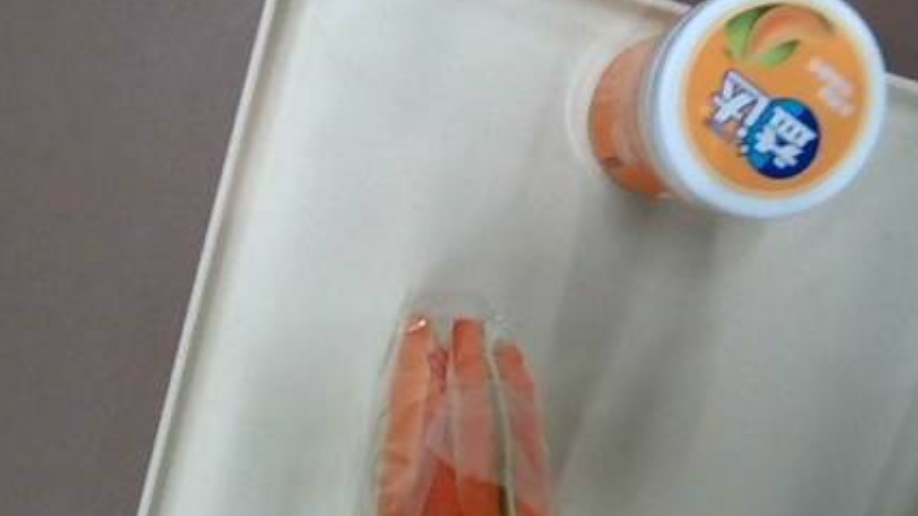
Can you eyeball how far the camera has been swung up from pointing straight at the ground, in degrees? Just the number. 8
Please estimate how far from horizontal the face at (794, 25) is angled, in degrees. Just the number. 2
